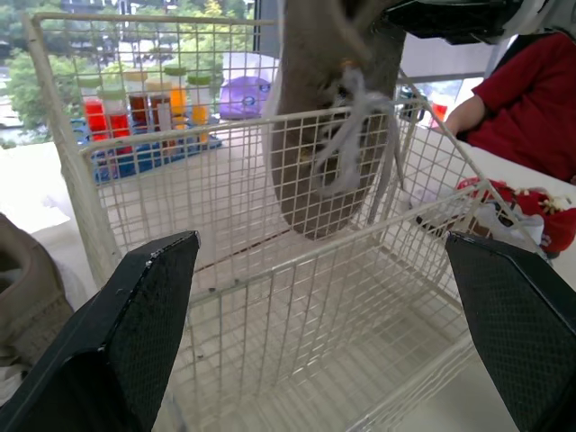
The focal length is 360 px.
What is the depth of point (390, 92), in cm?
25.2
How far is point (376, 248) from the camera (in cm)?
37.6
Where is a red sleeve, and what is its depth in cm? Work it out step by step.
Pixel: (518, 76)
Endpoints: (514, 57), (533, 82)
Span in the image = sqrt((533 - 514)^2 + (82 - 57)^2) = 31 px
Physical span ≈ 9.0 cm
Depth = focal length * physical span / span in the image = 360 * 9.0 / 31 = 104.5 cm
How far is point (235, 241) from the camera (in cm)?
36.9
